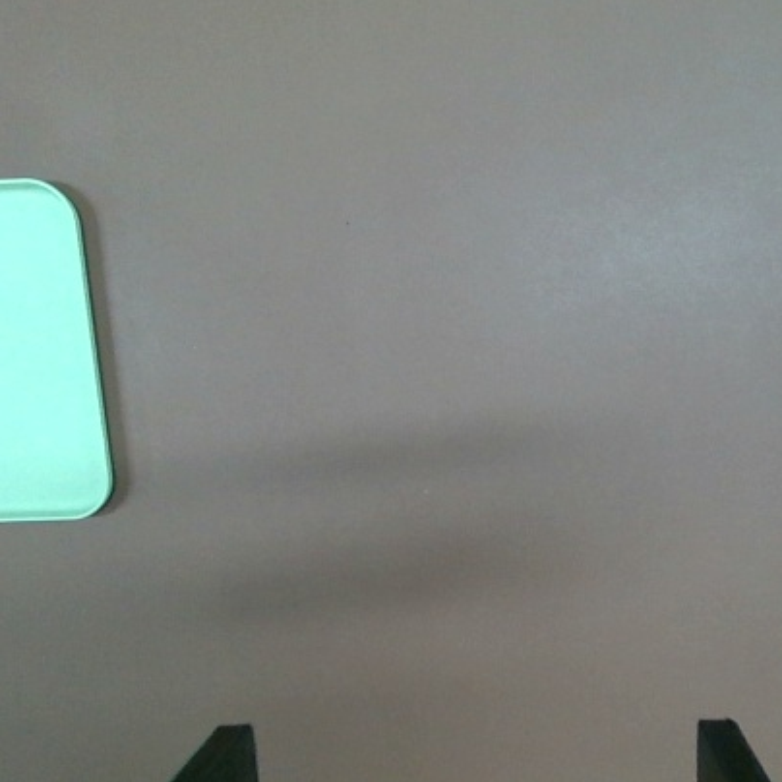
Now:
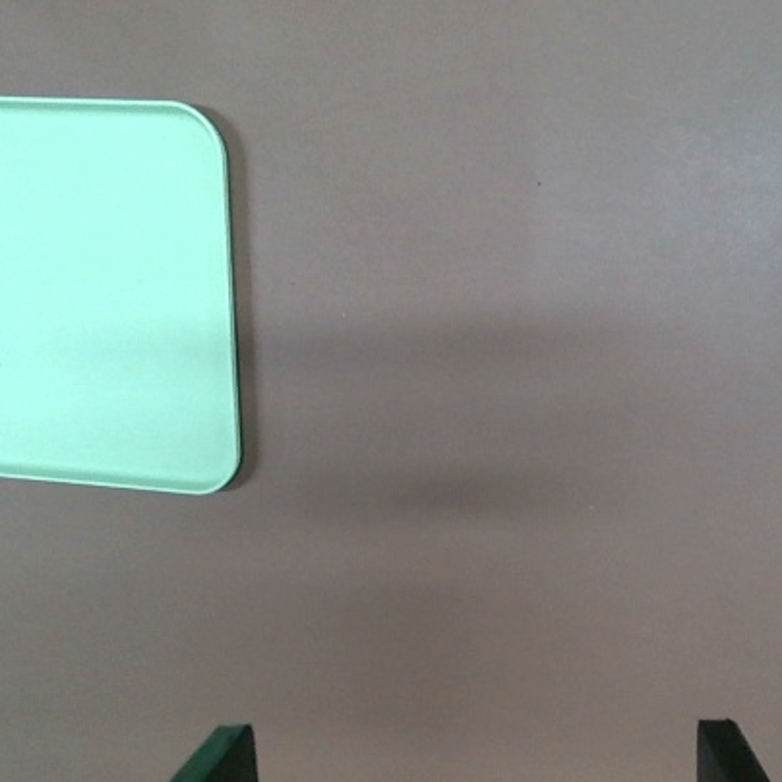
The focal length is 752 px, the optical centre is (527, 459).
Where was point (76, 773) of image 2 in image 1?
out of view
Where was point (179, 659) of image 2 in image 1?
[60, 681]
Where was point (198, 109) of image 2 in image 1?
[51, 184]
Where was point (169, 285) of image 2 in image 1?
[33, 334]
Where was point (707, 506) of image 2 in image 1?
[517, 482]
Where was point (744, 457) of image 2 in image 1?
[541, 437]
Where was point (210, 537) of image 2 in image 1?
[83, 560]
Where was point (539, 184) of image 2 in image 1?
[346, 226]
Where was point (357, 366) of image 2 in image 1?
[206, 391]
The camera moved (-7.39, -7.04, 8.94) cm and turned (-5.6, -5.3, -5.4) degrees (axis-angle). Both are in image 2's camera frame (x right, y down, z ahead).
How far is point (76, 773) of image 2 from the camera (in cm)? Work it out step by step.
In image 1: out of view, so can't triangulate
Estimated depth ≈ 64.8 cm
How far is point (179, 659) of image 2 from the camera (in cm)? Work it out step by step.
In image 1: (60, 681)
Lens distortion: small
Corrected for the turn = (60, 681) rotated by (5.6, 5.3, 5.4) degrees = (146, 556)
Disparity in y = 556 − 659 = -103 px
Pixels from centre = 556 − 459 = 97 px
Depth = (focal length × move down − pixels from centre × move ahead) / disparity = (752 × (-7.04) − 97 × 8.94) / (-103) = (-5294.08 − 867.18) / (-103) = -6161.26 / (-103) = 59.8 cm
